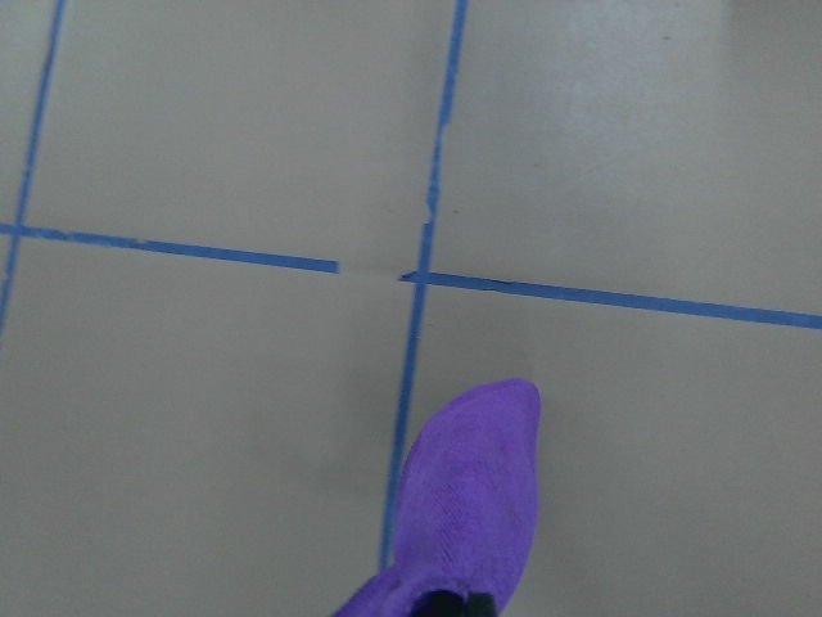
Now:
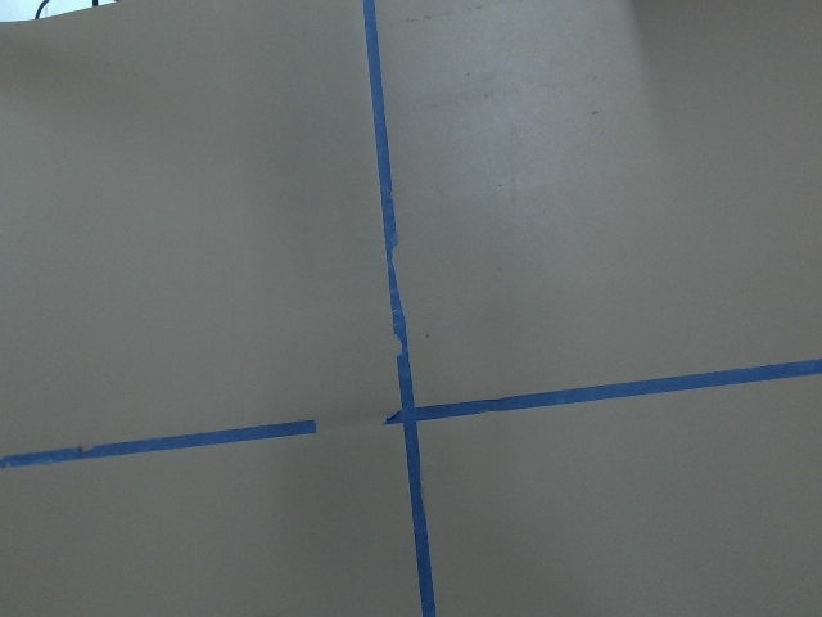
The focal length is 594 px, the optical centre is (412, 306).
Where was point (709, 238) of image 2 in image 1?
[741, 179]
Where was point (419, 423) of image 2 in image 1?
[429, 286]
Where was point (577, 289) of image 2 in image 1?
[603, 200]
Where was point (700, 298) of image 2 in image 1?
[715, 233]
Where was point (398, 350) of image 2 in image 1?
[427, 218]
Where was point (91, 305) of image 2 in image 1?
[168, 119]
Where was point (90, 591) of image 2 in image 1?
[120, 361]
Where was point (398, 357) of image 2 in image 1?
[425, 225]
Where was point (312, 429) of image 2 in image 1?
[335, 270]
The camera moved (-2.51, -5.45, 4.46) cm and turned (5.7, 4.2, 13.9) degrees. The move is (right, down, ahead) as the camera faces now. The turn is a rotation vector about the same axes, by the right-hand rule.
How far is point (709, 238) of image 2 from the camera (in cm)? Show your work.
In image 1: (741, 179)
Lens distortion: small
With the camera's turn undone = (741, 179) rotated by (-5.7, -4.2, -13.9) degrees = (650, 177)
Parallax in y = 177 - 238 = -61 px
Pixels from centre = 177 - 306 = -129 px
Depth = (focal length × move down - pixels from centre × move ahead) / parallax = (594 × (-5.45) - (-129) × 4.46) / (-61) = (-3237.3 - (-575.34)) / (-61) = -2661.96 / (-61) = 43.6 cm
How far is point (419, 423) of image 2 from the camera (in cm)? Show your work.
In image 1: (429, 286)
Lens distortion: small
With the camera's turn undone = (429, 286) rotated by (-5.7, -4.2, -13.9) degrees = (388, 346)
Parallax in y = 346 - 423 = -77 px
Pixels from centre = 346 - 306 = 40 px
Depth = (focal length × move down - pixels from centre × move ahead) / parallax = (594 × (-5.45) - 40 × 4.46) / (-77) = (-3237.3 - 178.4) / (-77) = -3415.7 / (-77) = 44.4 cm
